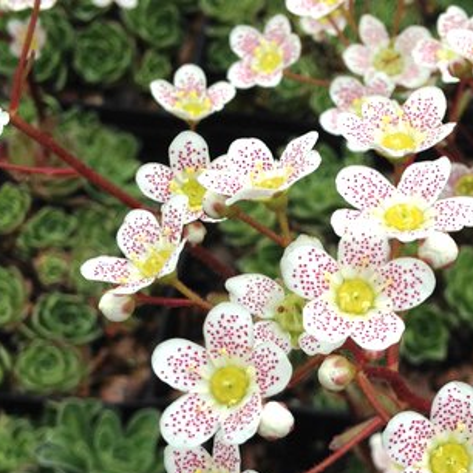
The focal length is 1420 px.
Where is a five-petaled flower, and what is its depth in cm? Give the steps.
Location: (354, 289)
Edge pixels: (283, 275), (424, 300)
Apparent size = sqrt((424 - 283)^2 + (300 - 275)^2) = 143 px
Real size: about 1.6 cm
Distance from the camera = focal length * real size / apparent size = 1420 * 1.6 / 143 = 15.9 cm
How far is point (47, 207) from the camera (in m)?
0.27
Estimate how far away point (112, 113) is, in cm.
28.3
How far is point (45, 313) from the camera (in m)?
0.25
